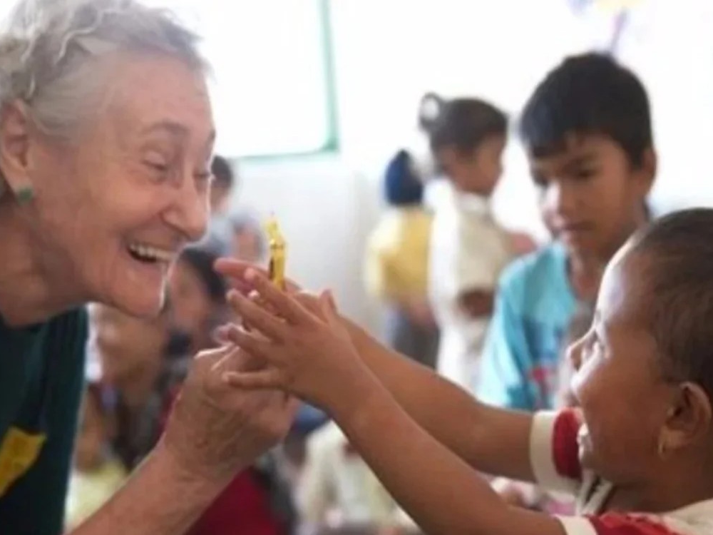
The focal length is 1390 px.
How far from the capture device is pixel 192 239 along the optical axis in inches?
54.9

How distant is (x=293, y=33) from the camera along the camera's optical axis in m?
4.98

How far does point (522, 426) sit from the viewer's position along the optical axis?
138 centimetres

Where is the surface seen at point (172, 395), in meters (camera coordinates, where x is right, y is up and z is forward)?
(-0.30, -0.21, 2.27)

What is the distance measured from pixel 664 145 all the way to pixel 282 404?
2.54 metres

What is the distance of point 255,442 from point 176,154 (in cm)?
29

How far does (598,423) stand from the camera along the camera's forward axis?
3.78ft

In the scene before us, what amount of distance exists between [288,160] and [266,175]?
150 millimetres

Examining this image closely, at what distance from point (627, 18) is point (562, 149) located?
73.1 inches

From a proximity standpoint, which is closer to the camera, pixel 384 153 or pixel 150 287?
pixel 150 287

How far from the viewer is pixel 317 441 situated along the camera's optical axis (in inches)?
141

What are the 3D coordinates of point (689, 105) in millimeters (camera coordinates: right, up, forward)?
(860, 419, 3594)

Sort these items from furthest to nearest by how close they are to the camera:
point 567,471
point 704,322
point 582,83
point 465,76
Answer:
point 465,76, point 582,83, point 567,471, point 704,322

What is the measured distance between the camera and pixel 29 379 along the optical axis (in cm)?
149

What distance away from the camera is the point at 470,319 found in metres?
3.24

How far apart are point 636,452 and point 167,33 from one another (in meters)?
0.61

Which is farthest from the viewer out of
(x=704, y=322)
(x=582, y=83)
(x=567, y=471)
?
(x=582, y=83)

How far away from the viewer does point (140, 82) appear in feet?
4.43

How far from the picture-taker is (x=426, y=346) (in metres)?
4.17

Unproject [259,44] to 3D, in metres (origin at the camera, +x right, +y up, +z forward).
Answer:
(-0.34, 0.78, 4.91)

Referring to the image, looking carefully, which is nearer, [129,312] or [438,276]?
[129,312]

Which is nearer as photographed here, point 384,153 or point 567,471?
point 567,471

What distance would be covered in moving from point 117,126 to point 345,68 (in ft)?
12.2
